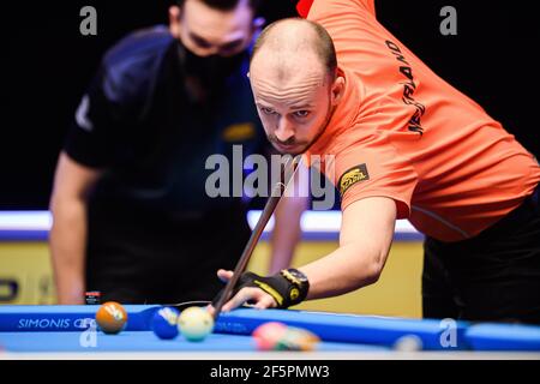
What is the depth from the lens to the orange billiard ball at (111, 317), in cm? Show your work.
Edge pixels: (111, 301), (111, 334)
True size parallel to the image plane ≈ 8.5 cm
Size in pixels = 334 − 301 = 33 px
Focal length ≈ 2020 px
Distance = focal length × true size / size in pixels = 2020 × 8.5 / 33 = 520.3 cm
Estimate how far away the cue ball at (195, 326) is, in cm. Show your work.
Edge pixels: (177, 323), (214, 323)
True size parallel to the image plane ≈ 8.8 cm
Size in pixels = 214 − 177 = 37 px
Distance = focal length × true size / size in pixels = 2020 × 8.8 / 37 = 480.4 cm
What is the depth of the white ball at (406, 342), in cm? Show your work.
Edge pixels: (393, 346), (422, 346)
True size parallel to the image plane ≈ 6.6 cm
Size in pixels = 422 − 393 = 29 px
Distance = focal length × true size / size in pixels = 2020 × 6.6 / 29 = 459.7 cm
